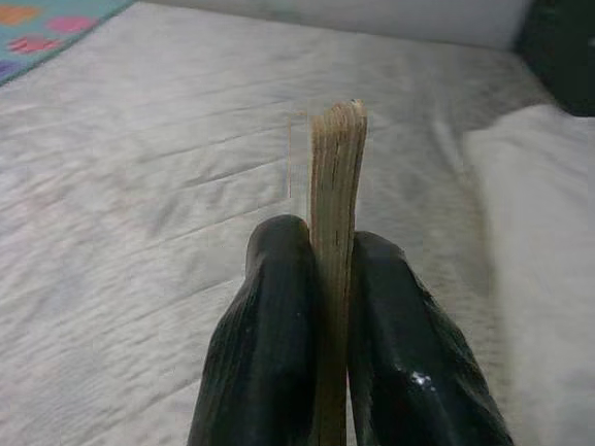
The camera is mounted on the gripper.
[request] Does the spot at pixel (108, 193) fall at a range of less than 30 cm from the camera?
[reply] no
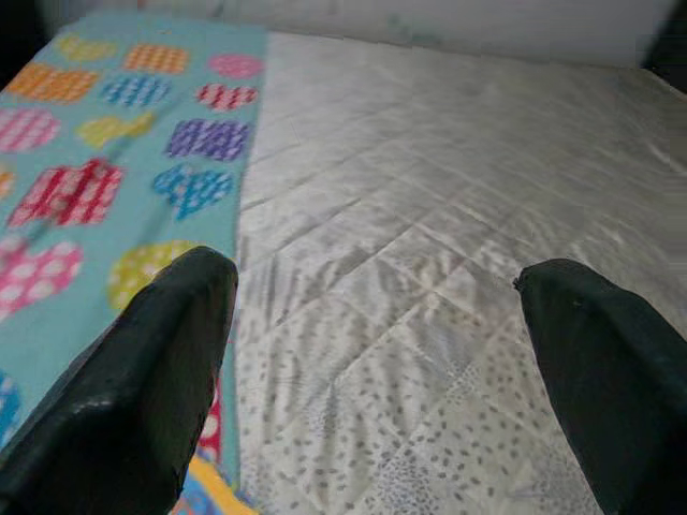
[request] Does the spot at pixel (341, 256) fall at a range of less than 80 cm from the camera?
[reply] yes
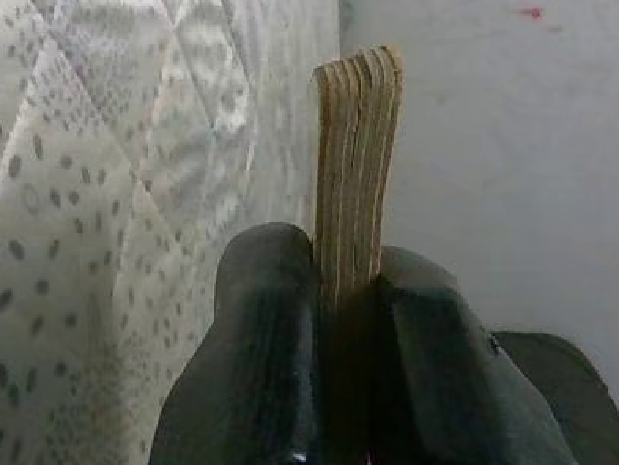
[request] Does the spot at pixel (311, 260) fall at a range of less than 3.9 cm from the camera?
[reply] no
